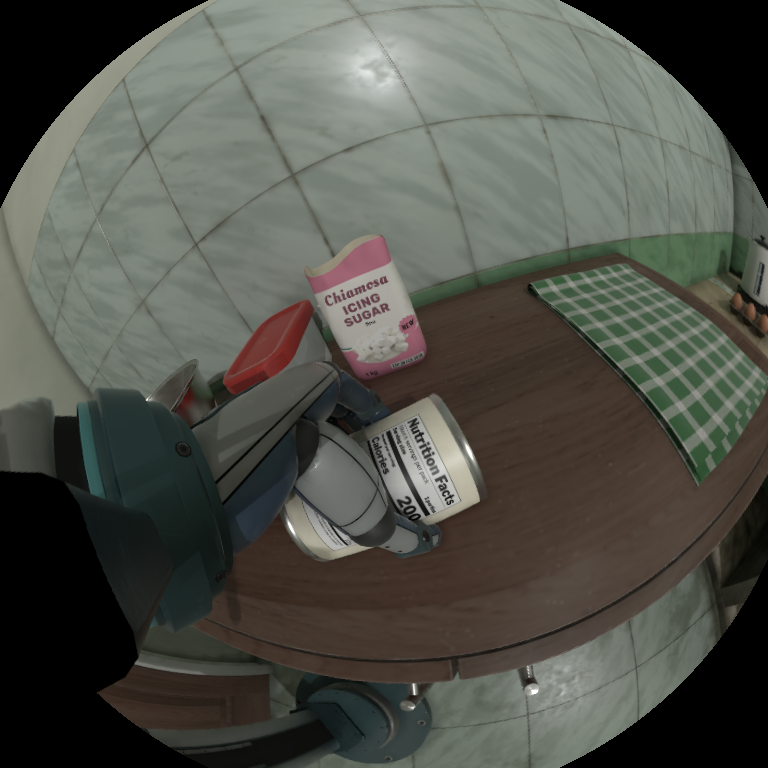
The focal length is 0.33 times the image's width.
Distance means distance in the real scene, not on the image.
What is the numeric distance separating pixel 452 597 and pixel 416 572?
0.031 m

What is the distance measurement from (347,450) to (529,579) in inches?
5.52

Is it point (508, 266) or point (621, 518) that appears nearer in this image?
point (621, 518)

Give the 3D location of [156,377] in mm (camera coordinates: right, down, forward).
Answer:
(-573, -16, 460)

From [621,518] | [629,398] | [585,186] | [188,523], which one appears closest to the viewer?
[188,523]

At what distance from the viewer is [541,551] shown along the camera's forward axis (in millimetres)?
113

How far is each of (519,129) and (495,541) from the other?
0.510 meters

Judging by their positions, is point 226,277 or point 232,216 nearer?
point 232,216

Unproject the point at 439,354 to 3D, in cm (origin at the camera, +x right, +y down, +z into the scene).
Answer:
(6.5, -3.5, 29.3)

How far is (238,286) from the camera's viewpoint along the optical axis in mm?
358

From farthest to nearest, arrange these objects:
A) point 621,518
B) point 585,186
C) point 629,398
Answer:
point 585,186, point 629,398, point 621,518

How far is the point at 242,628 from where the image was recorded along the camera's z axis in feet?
0.400

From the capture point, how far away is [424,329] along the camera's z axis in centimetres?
34.6

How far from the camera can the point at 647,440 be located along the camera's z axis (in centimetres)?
11.8

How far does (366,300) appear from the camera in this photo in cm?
23.9

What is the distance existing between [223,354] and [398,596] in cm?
49.9

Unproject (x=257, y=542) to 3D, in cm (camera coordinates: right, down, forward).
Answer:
(-12.2, 15.3, 19.1)

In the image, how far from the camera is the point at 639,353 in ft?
0.540

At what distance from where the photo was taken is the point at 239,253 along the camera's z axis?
32.3 cm

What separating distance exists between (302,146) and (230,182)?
12.1cm

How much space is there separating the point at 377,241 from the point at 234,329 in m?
0.340

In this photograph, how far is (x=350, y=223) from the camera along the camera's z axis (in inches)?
12.40
